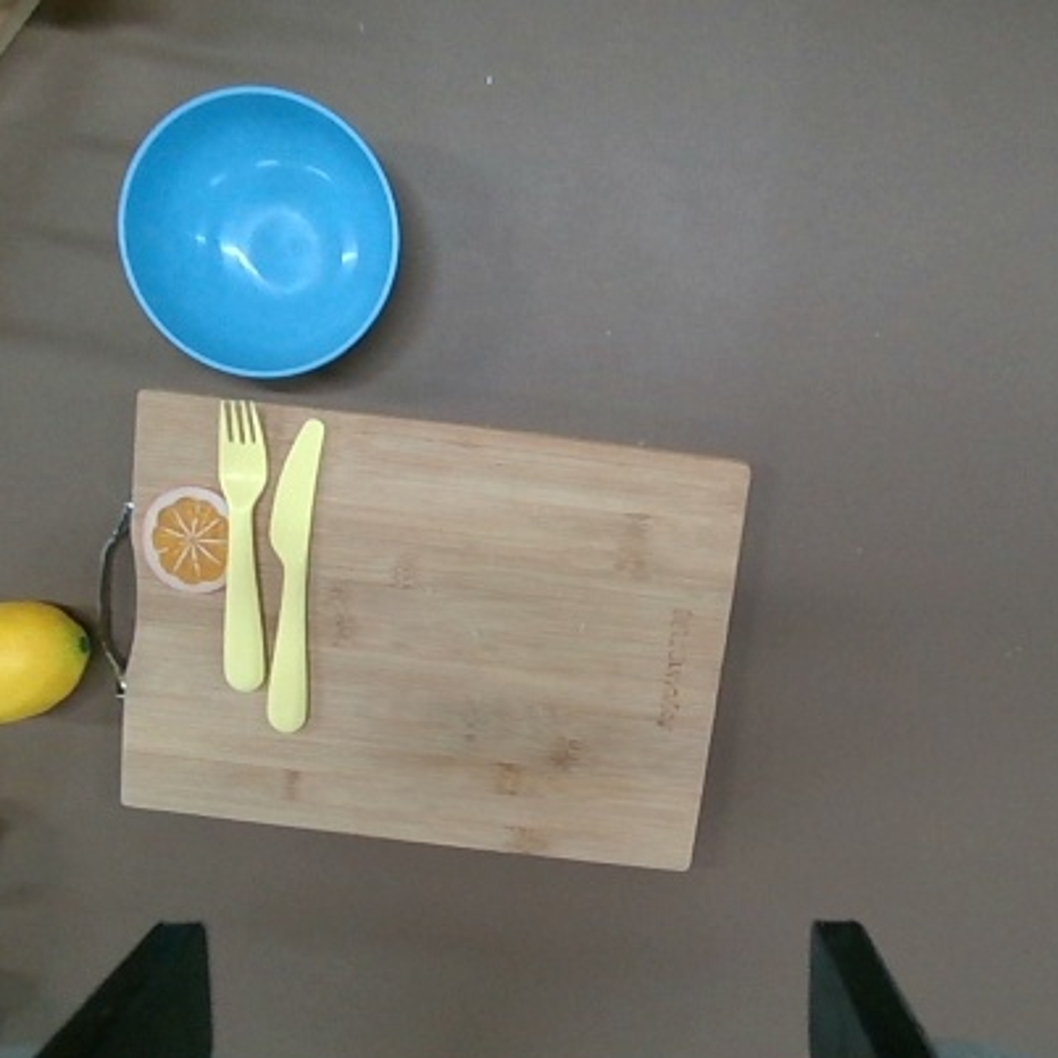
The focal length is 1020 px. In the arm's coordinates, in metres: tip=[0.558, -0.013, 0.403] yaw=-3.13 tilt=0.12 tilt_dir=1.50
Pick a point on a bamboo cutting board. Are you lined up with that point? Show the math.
Bamboo cutting board: at (525, 588)
Going straight down, the gripper lands at: (565, 518)
Offset right in the image: about -0.023 m
Offset up in the image: about -0.038 m
Image right, in the arm's axes = (cos(yaw), sin(yaw)) = (cos(-3.13), sin(-3.13)) = (-1.000, -0.012)
Image up, in the arm's axes = (-sin(yaw), cos(yaw)) = (0.012, -1.000)
Move = offset right * image right + offset up * image up = -0.023 * (-1.000, -0.012) + (-0.038) * (0.012, -1.000) = (0.023, 0.038) m
Target = tip + move = (0.558, -0.013) + (0.023, 0.038) = (0.581, 0.025) m
Distance to move = sqrt(0.023^2 + 0.038^2) = 0.044 m
Lined up (within 0.02 m)? 0.044 >= 0.02, so no
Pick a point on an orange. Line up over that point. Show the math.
Orange: at (185, 527)
Going straight down, the gripper lands at: (565, 518)
Offset right in the image: about -0.206 m
Offset up in the image: about -0.001 m
Image right, in the arm's axes = (cos(yaw), sin(yaw)) = (cos(-3.13), sin(-3.13)) = (-1.000, -0.012)
Image up, in the arm's axes = (-sin(yaw), cos(yaw)) = (0.012, -1.000)
Move = offset right * image right + offset up * image up = -0.206 * (-1.000, -0.012) + (-0.001) * (0.012, -1.000) = (0.206, 0.003) m
Target = tip + move = (0.558, -0.013) + (0.206, 0.003) = (0.764, -0.010) m
Distance to move = sqrt(0.206^2 + 0.003^2) = 0.206 m
Lined up before moving (within 0.02 m)? 0.206 >= 0.02, so no
